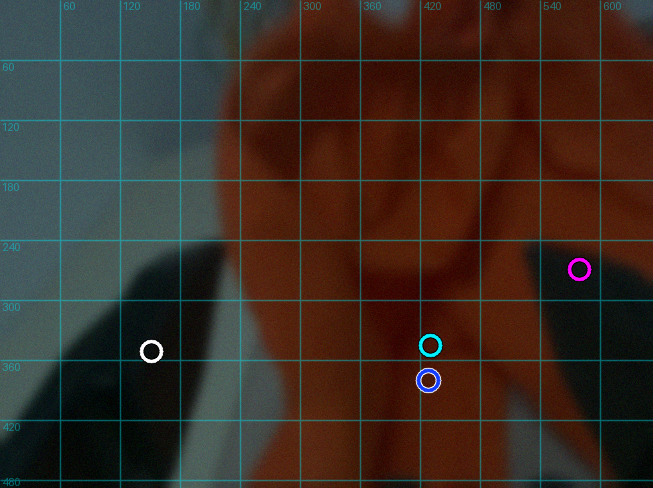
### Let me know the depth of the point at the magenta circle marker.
86 mm.

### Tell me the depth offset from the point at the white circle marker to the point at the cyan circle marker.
About 238 mm.

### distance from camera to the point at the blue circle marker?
Depth: 294 mm.

